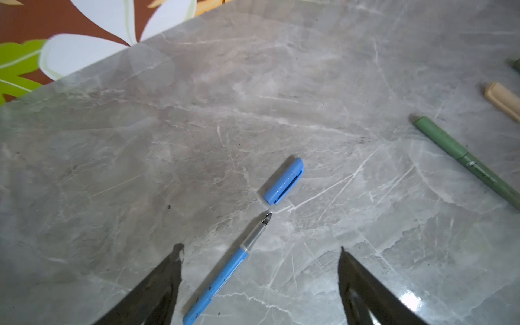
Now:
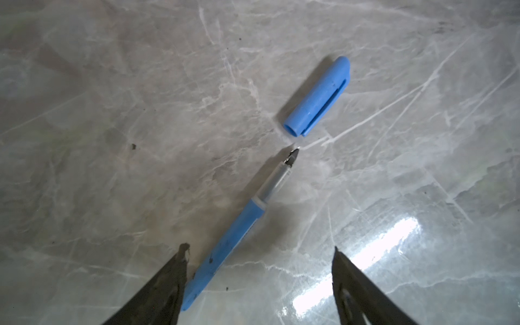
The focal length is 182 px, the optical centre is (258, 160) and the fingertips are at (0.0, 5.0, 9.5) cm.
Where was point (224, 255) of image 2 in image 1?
[219, 285]
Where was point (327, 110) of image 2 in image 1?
[290, 188]
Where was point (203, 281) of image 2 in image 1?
[203, 304]
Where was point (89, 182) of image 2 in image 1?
[138, 229]
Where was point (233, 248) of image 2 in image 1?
[225, 280]
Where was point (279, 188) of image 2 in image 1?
[258, 239]
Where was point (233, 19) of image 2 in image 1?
[236, 133]
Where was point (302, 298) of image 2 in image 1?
out of view
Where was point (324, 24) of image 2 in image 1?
[290, 137]
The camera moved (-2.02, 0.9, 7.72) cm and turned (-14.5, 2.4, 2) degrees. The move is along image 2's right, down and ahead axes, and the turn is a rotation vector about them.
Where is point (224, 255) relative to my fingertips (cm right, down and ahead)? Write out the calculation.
In image 1: (219, 285)
Lens distortion: small, but non-square pixels can throw off triangulation
Depth ≈ 11.5 cm
Right of the camera ≈ -2.2 cm
Down from the camera ≈ 5.6 cm
From the fingertips = (right, down, depth) - fingertips = (-2.2, 5.6, 11.5) - (0.0, 5.0, 9.5) = (-2.2, 0.6, 2.0) cm
If I closed now, would that point be between the fingertips? no
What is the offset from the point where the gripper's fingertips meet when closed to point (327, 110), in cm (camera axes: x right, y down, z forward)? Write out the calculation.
In image 1: (290, 188)
Lens distortion: small
Without the rotation = (290, 188) rotated by (14.5, -2.4, -2) degrees = (282, 141)
Parallax in x = 282 - 327 = -45 px
Pixels from centre = 282 - 258 = 24 px
Depth = (focal length · move right - pixels from centre · move ahead) / parallax = (182 · (-2.02) - 24 · 7.72) / (-45) = (-367.64 - 185.28) / (-45) = -552.92 / (-45) = 12.3 cm
Right of the camera ≈ 4.6 cm
Down from the camera ≈ -3.2 cm
From the fingertips = (right, down, depth) - fingertips = (4.6, -3.2, 12.3) - (0.0, 5.0, 9.5) = (4.6, -8.2, 2.8) cm
If I closed now, would that point be between the fingertips? no
